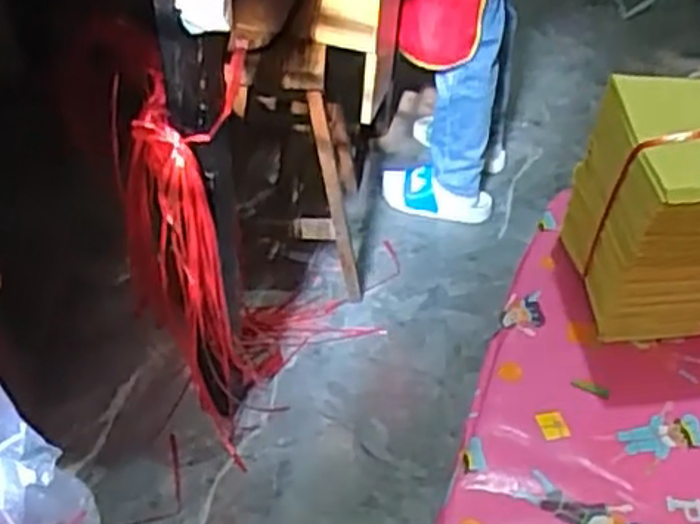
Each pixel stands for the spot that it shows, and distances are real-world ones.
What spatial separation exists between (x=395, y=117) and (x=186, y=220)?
3.229 feet

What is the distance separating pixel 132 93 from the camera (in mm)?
1459

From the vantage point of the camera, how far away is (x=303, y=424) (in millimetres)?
1504

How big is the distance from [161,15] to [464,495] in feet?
2.52

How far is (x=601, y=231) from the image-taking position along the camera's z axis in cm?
61.5

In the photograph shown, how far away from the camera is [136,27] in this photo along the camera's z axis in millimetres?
1335

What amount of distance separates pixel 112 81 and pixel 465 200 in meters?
0.75

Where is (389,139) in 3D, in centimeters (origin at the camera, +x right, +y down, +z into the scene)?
(9.1, -28.0, 208.5)

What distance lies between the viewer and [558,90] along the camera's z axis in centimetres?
230.0

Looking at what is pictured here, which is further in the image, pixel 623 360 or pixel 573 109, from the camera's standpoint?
pixel 573 109

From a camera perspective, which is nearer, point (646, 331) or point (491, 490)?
point (491, 490)

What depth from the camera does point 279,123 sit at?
1871 millimetres

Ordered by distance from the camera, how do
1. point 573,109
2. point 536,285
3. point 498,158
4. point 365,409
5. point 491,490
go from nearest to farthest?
point 491,490
point 536,285
point 365,409
point 498,158
point 573,109

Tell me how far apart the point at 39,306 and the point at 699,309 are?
1.18 m

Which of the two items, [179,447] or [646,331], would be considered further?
[179,447]

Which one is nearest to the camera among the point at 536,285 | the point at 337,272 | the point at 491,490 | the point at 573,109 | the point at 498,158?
the point at 491,490

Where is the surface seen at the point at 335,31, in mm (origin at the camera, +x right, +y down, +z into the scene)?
(-21, -380, 1519)

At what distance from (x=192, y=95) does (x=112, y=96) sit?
0.43 m

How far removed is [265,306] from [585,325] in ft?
3.75

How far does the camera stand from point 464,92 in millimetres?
1672

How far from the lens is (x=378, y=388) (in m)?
1.56

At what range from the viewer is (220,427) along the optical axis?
57.63 inches

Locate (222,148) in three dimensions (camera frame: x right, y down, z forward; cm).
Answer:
(-19.9, -17.8, 144.7)
